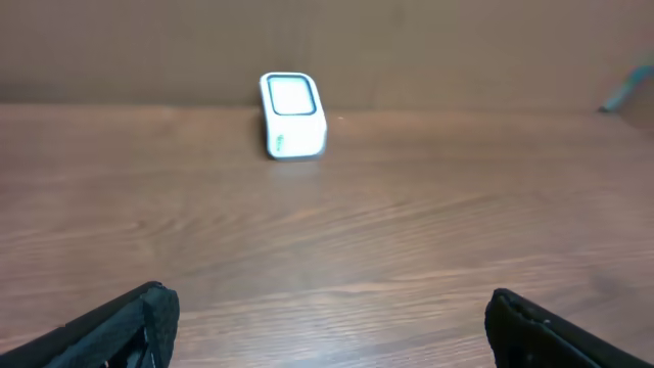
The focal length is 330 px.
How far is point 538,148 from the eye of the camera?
700 millimetres

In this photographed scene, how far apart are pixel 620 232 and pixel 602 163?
0.218 meters

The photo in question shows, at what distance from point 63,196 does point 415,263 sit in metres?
0.457

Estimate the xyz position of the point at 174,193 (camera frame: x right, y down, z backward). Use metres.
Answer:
(-0.208, 0.012, -0.447)

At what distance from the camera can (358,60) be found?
608 mm

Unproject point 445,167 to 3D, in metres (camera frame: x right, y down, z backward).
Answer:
(0.211, -0.032, -0.598)

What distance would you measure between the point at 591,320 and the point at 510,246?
0.127 metres

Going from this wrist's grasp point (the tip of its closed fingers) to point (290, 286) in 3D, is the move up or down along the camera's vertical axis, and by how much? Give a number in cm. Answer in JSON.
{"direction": "down", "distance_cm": 8.4}

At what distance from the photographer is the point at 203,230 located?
0.416 metres

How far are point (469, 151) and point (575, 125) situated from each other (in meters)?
0.382

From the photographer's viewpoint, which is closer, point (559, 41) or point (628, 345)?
point (628, 345)

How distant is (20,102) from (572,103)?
1166 millimetres

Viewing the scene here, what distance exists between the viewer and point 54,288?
1.102 ft

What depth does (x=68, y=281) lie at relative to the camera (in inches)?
13.51

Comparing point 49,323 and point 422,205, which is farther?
point 422,205

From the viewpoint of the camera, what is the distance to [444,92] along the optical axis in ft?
2.329

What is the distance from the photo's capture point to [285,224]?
44.5 cm

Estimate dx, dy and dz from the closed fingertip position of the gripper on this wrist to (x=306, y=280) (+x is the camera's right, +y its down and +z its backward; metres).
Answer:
(-0.025, 0.080, -0.299)

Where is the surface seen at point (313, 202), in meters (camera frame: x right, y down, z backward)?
(-0.021, 0.026, -0.481)

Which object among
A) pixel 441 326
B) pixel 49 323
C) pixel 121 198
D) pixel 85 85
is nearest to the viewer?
pixel 49 323

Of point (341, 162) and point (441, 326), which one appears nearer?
point (441, 326)

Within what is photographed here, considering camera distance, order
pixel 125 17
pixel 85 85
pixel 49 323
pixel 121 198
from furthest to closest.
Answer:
pixel 85 85
pixel 125 17
pixel 121 198
pixel 49 323

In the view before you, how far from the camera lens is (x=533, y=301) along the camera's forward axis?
1.418 feet

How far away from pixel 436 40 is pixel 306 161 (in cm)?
34.0

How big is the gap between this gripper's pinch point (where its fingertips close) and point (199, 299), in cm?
30.8

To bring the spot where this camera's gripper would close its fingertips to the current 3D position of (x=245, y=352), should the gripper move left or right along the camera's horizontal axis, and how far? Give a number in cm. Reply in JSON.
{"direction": "left", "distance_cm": 8.1}

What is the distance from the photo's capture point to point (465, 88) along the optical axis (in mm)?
718
